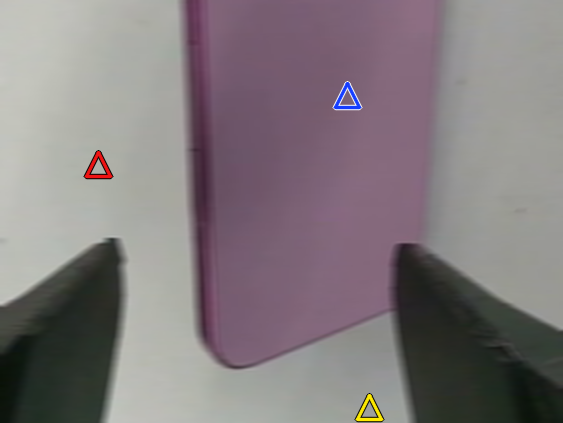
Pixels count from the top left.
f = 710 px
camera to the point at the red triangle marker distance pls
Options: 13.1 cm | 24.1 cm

24.1 cm

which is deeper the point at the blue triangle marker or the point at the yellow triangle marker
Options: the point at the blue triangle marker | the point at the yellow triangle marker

the point at the yellow triangle marker

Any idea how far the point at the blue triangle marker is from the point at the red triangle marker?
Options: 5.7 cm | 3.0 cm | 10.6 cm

10.6 cm

